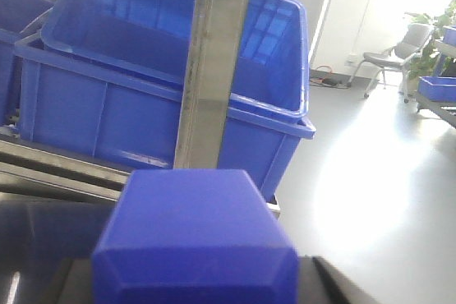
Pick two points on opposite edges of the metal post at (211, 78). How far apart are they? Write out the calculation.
Physical size ≈ 6.1 cm
Edges: (186, 75), (231, 81)
Size in pixels = √((231 - 186)² + (81 - 75)²) = 45 px
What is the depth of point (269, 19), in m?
0.850
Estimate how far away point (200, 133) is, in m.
0.572
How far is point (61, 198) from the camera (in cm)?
63.6
